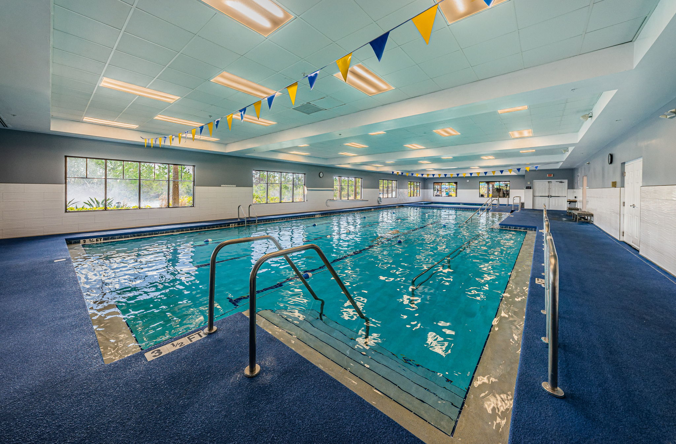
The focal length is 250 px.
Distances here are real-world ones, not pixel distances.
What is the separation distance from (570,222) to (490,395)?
11865mm

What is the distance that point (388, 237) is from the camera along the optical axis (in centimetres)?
812

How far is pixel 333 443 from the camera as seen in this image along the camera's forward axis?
1.17 meters

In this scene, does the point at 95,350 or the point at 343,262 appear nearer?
the point at 95,350

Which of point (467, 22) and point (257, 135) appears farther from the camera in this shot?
point (257, 135)

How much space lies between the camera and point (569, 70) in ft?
11.9

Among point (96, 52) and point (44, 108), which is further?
point (44, 108)

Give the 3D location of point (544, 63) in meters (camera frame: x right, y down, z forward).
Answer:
(3.12, -2.39, 3.83)

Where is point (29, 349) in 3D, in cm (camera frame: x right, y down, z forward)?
(-233, 96, 192)

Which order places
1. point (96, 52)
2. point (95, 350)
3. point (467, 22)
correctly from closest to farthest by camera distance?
point (95, 350) → point (467, 22) → point (96, 52)

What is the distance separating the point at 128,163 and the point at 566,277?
11986 mm

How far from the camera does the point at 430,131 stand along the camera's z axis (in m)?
8.20

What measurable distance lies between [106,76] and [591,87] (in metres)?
7.66

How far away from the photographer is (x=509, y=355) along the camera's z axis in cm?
207

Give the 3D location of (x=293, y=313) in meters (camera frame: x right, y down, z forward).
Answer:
(-0.53, 1.08, 3.02)

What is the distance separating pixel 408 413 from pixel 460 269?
3.87 metres

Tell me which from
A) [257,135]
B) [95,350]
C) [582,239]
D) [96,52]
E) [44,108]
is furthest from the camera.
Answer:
[257,135]

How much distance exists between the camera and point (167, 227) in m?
8.62

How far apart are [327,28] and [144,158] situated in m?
8.67

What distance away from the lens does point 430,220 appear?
12391 mm

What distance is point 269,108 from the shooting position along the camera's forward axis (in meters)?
4.82

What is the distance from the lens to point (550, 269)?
145 cm

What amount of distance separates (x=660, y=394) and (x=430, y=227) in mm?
8988
